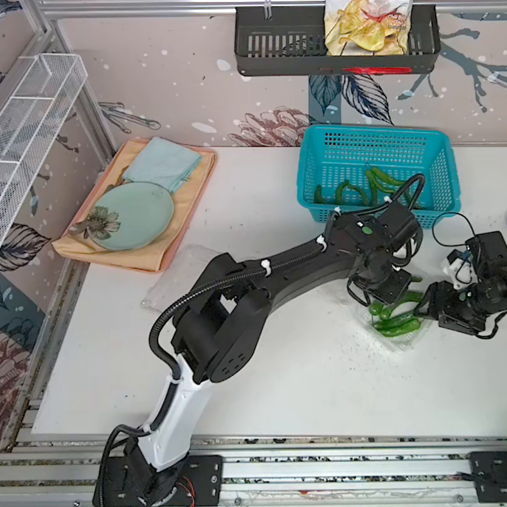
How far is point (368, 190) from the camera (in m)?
1.13
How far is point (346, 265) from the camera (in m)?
0.63
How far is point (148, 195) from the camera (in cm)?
111.7
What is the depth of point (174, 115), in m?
1.19
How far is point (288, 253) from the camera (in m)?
0.59
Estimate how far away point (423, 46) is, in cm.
95.4
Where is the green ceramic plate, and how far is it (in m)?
(131, 216), 1.076 m
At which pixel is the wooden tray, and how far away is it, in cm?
(140, 203), 109.0 cm
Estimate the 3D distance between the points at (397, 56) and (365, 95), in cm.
27.6
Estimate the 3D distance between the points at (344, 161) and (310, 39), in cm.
30.9
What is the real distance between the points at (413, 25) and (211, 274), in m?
0.63
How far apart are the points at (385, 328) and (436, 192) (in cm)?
35.8
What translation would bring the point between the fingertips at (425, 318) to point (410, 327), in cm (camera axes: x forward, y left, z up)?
-1.8, 3.4, -1.2
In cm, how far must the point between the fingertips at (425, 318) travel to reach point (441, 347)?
6.0
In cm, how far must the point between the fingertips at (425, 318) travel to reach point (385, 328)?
8.2
